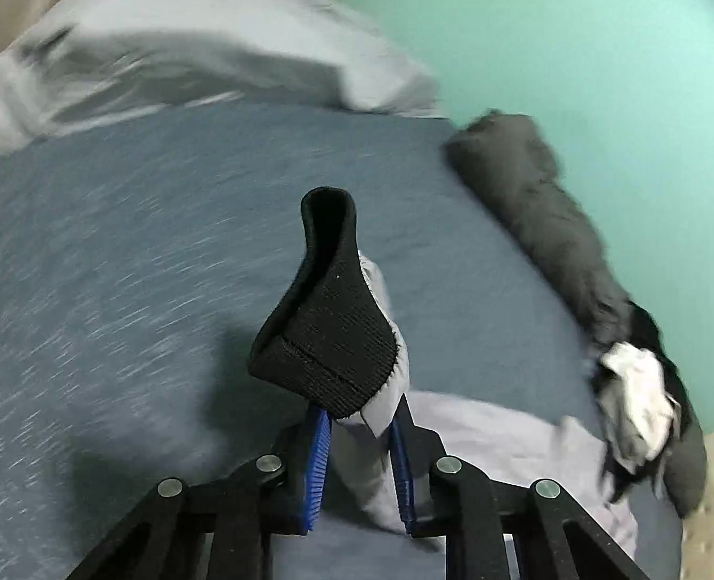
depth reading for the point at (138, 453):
14 cm
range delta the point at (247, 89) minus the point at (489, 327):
-7 cm
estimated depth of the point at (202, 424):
18 cm
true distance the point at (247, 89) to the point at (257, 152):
13 cm
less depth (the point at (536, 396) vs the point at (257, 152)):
the point at (257, 152)
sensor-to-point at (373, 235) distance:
41 cm
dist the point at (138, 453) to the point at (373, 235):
34 cm
